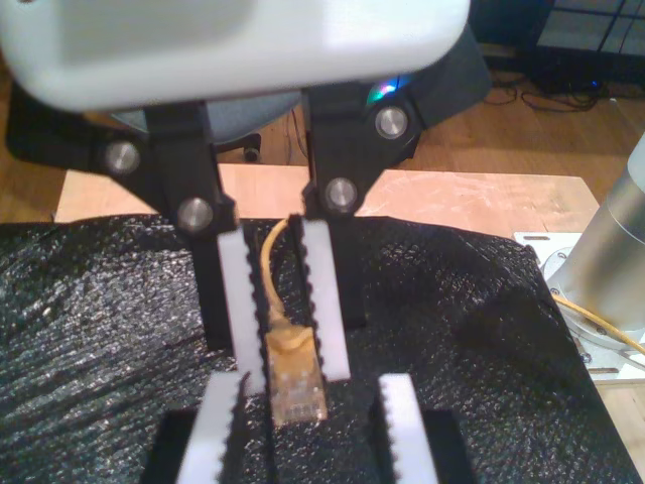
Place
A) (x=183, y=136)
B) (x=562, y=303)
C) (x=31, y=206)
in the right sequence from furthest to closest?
(x=31, y=206) > (x=562, y=303) > (x=183, y=136)

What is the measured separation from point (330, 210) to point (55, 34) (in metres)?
0.064

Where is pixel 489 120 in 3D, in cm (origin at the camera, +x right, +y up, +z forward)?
(54.6, 41.6, 203.8)

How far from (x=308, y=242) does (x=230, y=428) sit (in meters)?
0.043

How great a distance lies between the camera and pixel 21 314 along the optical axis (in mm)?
403

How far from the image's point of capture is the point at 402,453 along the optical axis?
10.5 centimetres

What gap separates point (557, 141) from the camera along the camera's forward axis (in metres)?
2.013

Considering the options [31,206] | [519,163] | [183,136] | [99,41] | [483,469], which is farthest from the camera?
[519,163]

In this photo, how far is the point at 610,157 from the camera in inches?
78.33

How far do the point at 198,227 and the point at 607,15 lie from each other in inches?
92.47

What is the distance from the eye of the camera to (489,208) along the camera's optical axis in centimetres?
66.6

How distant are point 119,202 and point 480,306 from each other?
1.139 feet

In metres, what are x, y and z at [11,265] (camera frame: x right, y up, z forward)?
(-0.215, -0.013, 0.427)

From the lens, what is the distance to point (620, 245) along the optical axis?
1.692 ft

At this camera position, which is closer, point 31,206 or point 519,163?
point 31,206

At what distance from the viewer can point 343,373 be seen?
13.8cm

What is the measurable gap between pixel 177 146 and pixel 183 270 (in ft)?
1.100

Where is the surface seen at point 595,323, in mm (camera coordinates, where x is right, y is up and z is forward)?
(249, -70, 568)

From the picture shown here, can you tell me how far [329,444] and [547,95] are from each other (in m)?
2.089

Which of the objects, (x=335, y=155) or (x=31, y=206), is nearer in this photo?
(x=335, y=155)

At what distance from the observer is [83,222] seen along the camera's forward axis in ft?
1.523

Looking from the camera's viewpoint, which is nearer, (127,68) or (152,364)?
(127,68)

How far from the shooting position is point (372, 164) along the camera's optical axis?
134 mm
